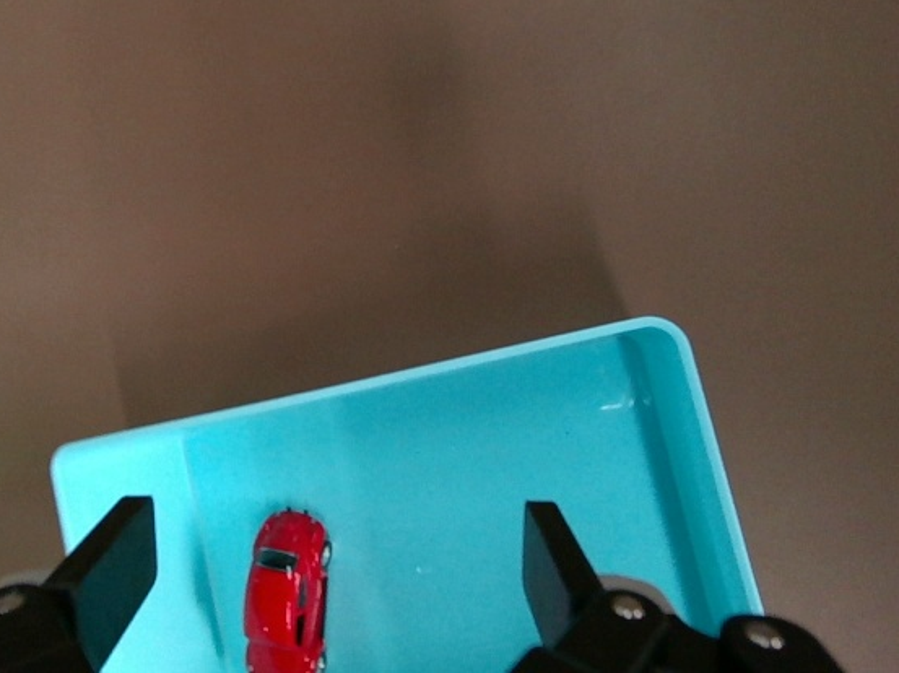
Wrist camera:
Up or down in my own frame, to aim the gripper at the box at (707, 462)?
down

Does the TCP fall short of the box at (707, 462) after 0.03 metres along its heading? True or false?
true

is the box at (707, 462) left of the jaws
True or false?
false

